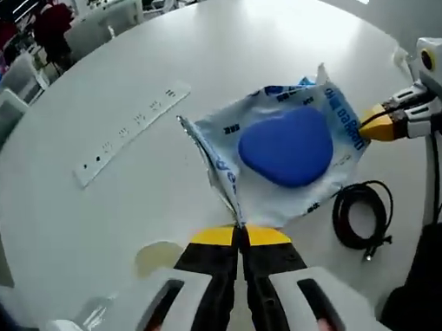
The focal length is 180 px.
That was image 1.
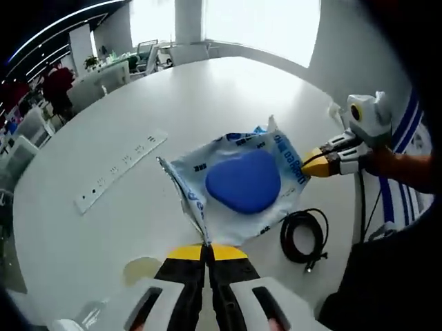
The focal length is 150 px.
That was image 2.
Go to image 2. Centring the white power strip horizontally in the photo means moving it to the right.
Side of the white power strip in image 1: left.
